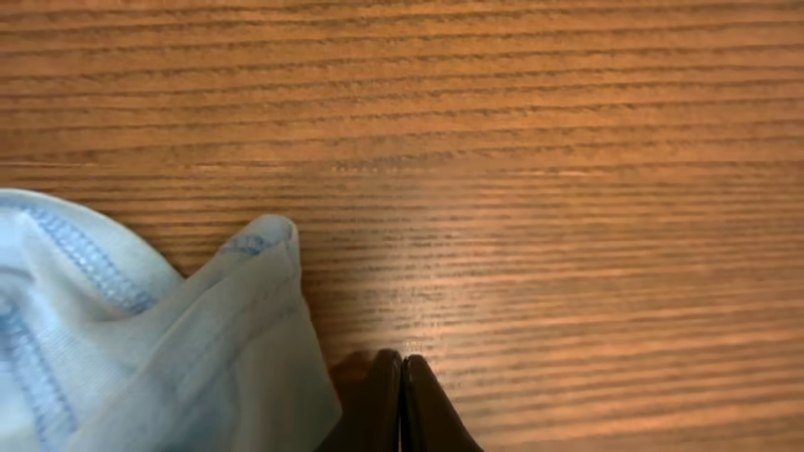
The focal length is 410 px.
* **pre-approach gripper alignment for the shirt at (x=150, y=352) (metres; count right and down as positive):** [-0.062, 0.000]
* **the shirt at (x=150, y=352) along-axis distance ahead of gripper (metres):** 0.005
